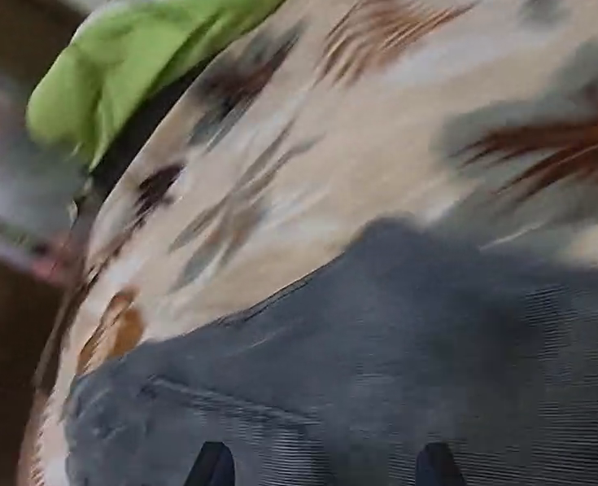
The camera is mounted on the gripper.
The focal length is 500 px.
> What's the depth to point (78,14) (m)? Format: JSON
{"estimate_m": 1.015}
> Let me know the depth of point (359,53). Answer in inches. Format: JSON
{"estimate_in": 14.6}
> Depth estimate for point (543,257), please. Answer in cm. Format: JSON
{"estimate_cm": 16.2}
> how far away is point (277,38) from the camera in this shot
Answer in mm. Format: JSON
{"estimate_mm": 504}
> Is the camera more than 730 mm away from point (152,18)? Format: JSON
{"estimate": false}
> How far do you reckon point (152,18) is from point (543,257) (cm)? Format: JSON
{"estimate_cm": 48.5}
